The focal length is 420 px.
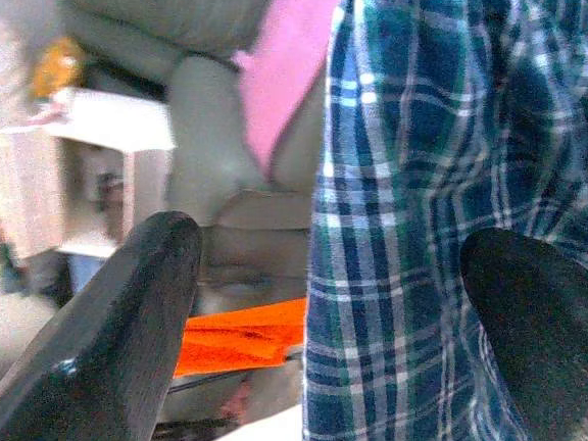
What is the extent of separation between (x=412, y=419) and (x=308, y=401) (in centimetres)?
2.8

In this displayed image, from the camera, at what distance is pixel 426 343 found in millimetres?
101

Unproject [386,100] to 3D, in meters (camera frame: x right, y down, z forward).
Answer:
(0.018, -0.024, 0.082)

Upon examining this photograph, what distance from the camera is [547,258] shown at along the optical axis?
0.251ft

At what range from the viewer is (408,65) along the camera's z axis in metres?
0.081

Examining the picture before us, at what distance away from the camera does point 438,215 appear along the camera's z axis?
0.096 metres

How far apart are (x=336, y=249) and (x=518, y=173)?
0.054 m

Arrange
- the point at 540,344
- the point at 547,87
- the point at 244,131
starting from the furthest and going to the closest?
the point at 244,131, the point at 547,87, the point at 540,344

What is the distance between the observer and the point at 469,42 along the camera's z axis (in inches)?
3.26

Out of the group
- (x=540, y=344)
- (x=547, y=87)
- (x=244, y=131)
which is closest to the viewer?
(x=540, y=344)

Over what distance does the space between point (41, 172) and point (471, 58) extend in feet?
3.556

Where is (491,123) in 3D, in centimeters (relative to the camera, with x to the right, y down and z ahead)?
(4.7, -2.3, 9.7)

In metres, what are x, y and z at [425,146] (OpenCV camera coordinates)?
(0.028, -0.016, 0.088)

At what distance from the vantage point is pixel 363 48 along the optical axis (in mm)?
79

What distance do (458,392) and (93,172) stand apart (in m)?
1.218

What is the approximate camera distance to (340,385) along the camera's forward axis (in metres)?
0.099

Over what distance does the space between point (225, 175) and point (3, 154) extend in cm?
49.6

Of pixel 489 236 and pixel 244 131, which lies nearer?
pixel 489 236

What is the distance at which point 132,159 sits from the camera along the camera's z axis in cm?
97.9

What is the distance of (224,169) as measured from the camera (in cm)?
91.2

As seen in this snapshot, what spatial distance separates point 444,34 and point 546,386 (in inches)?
2.69

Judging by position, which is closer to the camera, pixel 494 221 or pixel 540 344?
pixel 540 344
